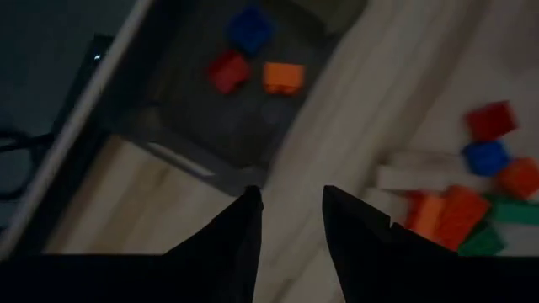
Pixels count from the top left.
hand lined up w/ the small orange brick located at (x=283, y=75) to within 2 centimeters?
a: Yes
b: No
b
How far is the green brick located at (x=483, y=243) from the fingertips, broken down into sideways, up-down and forward-back?
a: 21.6 centimeters left / 13.3 centimeters down / 14.3 centimeters forward
b: 21.6 centimeters left / 13.3 centimeters up / 14.3 centimeters forward
c: 21.6 centimeters right / 13.3 centimeters down / 14.3 centimeters forward
d: 21.6 centimeters right / 13.3 centimeters up / 14.3 centimeters forward
c
Is the small blue studded brick located at (x=485, y=154) to the gripper's left or to its right?
a: left
b: right
b
